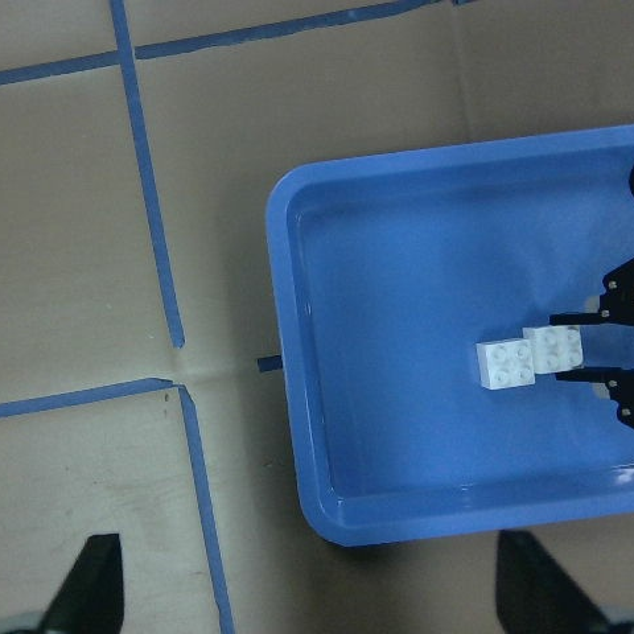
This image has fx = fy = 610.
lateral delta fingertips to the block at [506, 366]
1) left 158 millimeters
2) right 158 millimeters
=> 2
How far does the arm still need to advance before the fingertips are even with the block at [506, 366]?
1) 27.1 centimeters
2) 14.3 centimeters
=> 1
